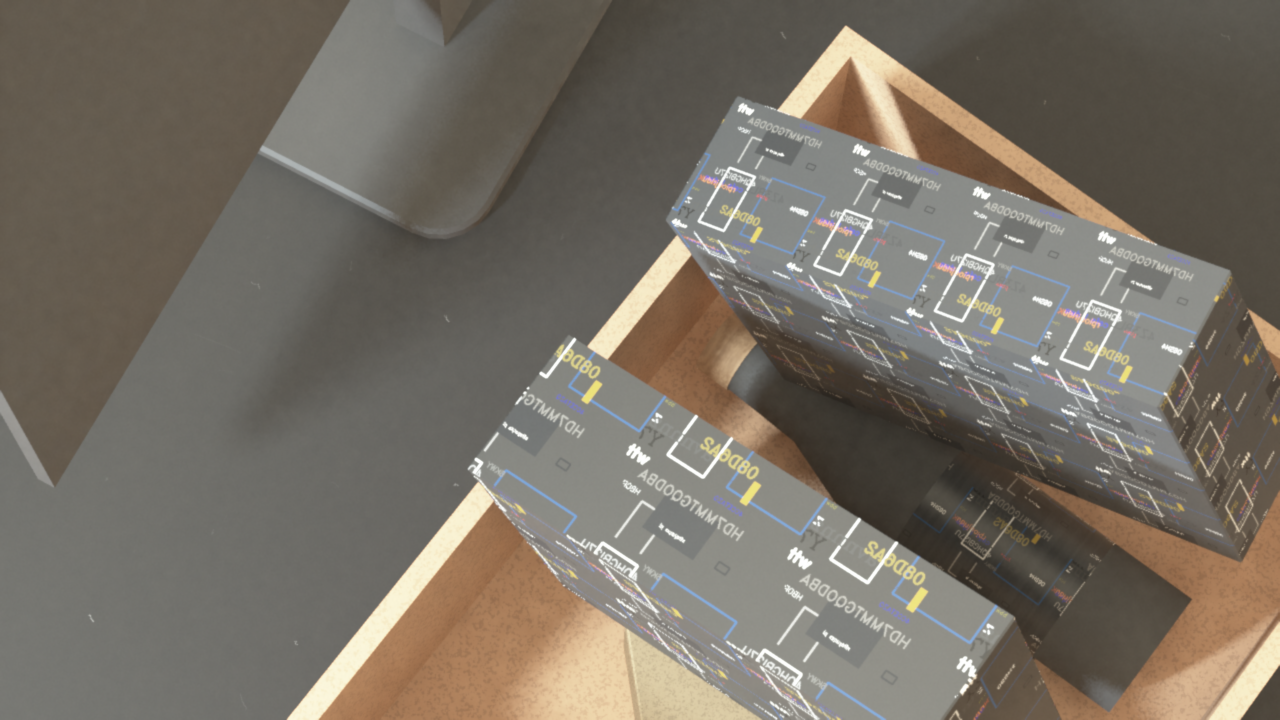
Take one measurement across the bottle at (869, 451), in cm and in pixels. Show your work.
True size ~ 23.1 cm
Edge pixels: (712, 337), (1150, 655)
Size in pixels = sqrt((1150 - 712)**2 + (655 - 337)**2) = 541 px
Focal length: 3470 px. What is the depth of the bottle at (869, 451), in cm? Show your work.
Depth = focal length * true size / size in pixels = 3470 * 23.1 / 541 = 148.2 cm
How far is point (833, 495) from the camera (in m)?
1.491
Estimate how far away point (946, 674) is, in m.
1.256
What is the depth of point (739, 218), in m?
1.356
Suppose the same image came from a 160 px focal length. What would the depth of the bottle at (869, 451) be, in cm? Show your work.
Depth = focal length * true size / size in pixels = 160 * 23.1 / 541 = 6.8 cm
